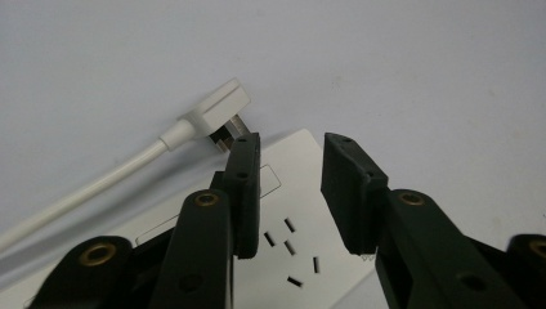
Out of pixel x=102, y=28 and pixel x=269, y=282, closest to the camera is pixel x=269, y=282.
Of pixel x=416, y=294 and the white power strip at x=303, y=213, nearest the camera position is pixel x=416, y=294.
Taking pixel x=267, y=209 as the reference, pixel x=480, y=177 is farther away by 0.07 m.
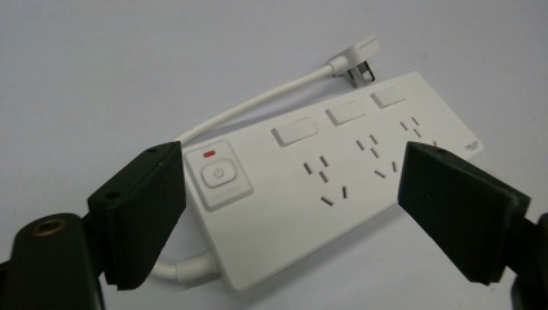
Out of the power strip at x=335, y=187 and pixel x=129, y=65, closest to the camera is the power strip at x=335, y=187.
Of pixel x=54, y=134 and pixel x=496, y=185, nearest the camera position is pixel x=496, y=185.
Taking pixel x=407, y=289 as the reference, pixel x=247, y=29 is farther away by 0.08 m.
